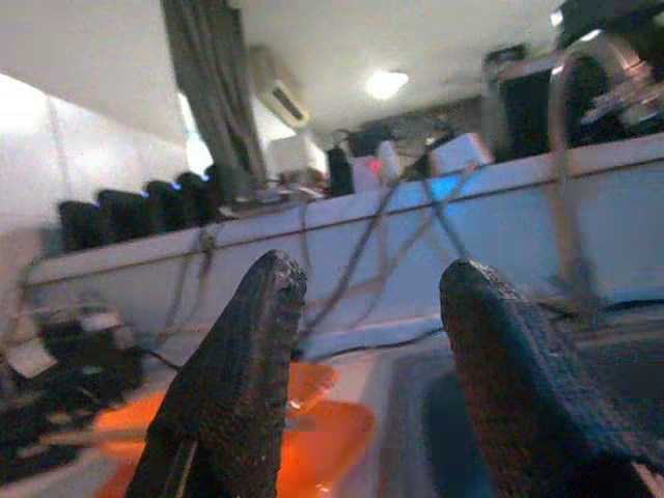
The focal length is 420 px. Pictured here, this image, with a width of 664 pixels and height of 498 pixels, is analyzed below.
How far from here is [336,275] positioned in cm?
61.5

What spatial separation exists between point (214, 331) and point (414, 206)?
53.6cm

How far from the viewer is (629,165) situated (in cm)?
52.3

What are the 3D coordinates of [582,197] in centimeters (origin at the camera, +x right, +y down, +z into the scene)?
(32.4, -6.8, 53.9)

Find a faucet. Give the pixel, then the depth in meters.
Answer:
(561,135), 0.520 meters

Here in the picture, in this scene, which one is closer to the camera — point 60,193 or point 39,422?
point 39,422

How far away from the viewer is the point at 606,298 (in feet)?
1.824

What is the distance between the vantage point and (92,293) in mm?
735

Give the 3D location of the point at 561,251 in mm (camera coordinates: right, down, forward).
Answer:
(306, 2, 557)

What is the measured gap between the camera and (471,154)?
1.785ft

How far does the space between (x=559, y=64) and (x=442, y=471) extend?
474 mm

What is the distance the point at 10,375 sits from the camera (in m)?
0.586

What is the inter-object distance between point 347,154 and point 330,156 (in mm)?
28

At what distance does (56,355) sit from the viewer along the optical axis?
0.606 meters

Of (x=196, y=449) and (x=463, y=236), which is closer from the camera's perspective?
(x=196, y=449)

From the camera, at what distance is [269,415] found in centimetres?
6.8

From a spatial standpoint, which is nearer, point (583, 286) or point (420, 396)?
point (420, 396)

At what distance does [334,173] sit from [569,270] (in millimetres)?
369

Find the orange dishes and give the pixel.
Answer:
(323, 425)
